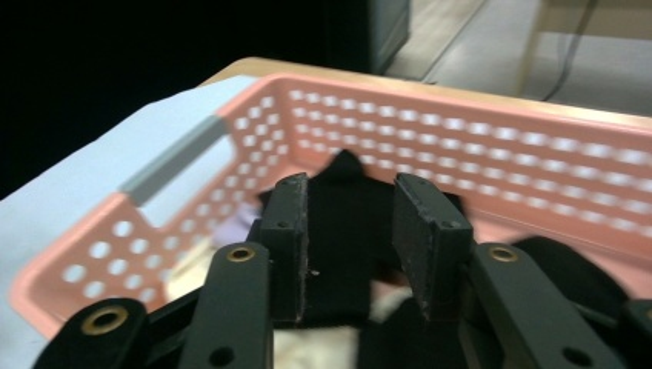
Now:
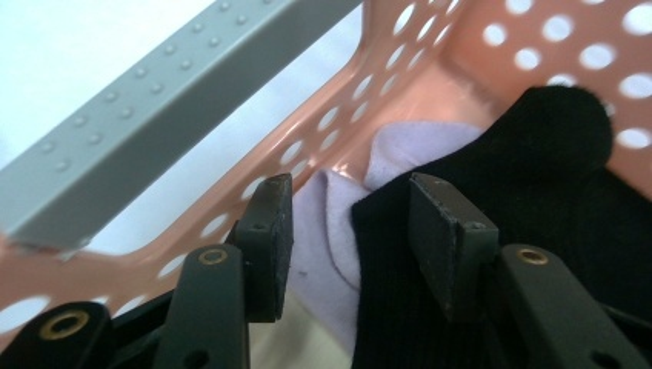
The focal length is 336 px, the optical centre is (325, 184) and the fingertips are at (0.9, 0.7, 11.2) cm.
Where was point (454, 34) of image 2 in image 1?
[291, 149]
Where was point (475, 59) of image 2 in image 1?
[305, 156]
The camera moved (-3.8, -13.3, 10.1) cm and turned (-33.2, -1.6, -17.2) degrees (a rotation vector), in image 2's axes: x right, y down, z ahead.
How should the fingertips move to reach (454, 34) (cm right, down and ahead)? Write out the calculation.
In image 1: (291, 149)
Lens distortion: small
With the camera's turn undone = (291, 149) rotated by (33.2, 1.6, 17.2) degrees = (343, -96)
Disparity in y = -96 - 34 = -130 px
Pixels from centre = -96 - 184 = -280 px
Depth = (focal length * move down - pixels from centre * move ahead) / disparity = (336 * (-13.3) - (-280) * 10.1) / (-130) = (-4468.8 - (-2828)) / (-130) = -1640.8 / (-130) = 12.6 cm
Right of the camera = (x - centre x) * depth / focal length = (454 - 325) * 12.6 / 336 = 4.8 cm
Down from the camera = (y - centre y) * depth / focal length = (34 - 184) * 12.6 / 336 = -5.6 cm
Offset = (right, down, depth) - fingertips = (4.8, -5.6, 12.6) - (0.9, 0.7, 11.2) = (3.9, -6.3, 1.4) cm
Between the fingers? no
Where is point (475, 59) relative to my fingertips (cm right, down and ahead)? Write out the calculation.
In image 1: (305, 156)
Lens distortion: small
With the camera's turn undone = (305, 156) rotated by (33.2, 1.6, 17.2) degrees = (357, -79)
Disparity in y = -79 - 59 = -138 px
Pixels from centre = -79 - 184 = -263 px
Depth = (focal length * move down - pixels from centre * move ahead) / disparity = (336 * (-13.3) - (-263) * 10.1) / (-138) = (-4468.8 - (-2656.3)) / (-138) = -1812.5 / (-138) = 13.1 cm
Right of the camera = (x - centre x) * depth / focal length = (475 - 325) * 13.1 / 336 = 5.8 cm
Down from the camera = (y - centre y) * depth / focal length = (59 - 184) * 13.1 / 336 = -4.9 cm
Offset = (right, down, depth) - fingertips = (5.8, -4.9, 13.1) - (0.9, 0.7, 11.2) = (4.9, -5.6, 1.9) cm
Between the fingers? no
